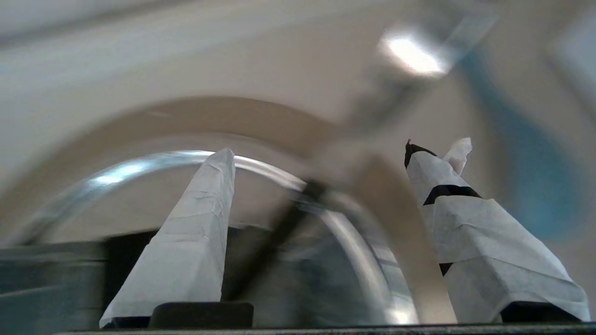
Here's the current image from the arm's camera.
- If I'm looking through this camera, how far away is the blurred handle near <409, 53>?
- Estimated at 0.230 m.
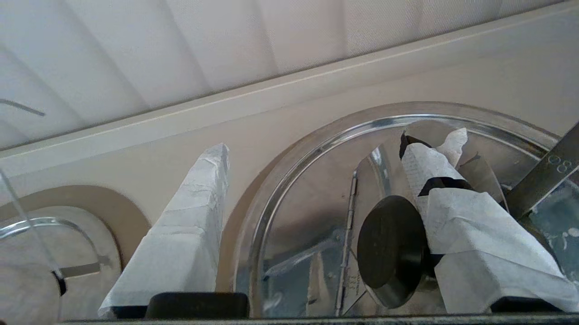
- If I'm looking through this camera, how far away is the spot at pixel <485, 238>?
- Estimated at 0.070 m.
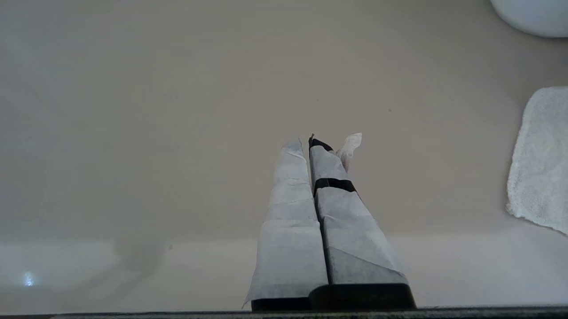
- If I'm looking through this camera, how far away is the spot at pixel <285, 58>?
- Estimated at 0.253 m.
